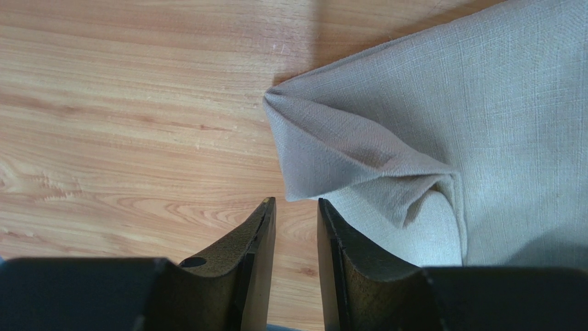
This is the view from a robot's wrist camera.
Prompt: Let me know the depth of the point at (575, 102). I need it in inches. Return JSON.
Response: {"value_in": 5.8}

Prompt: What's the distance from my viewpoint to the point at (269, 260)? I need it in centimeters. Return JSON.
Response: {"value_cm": 11.6}

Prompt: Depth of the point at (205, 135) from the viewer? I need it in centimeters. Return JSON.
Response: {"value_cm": 19.4}

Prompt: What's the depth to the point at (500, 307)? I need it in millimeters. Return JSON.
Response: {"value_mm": 30}

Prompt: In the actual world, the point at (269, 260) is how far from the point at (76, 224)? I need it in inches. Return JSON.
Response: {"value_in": 10.1}

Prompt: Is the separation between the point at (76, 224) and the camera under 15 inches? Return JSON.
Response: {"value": true}

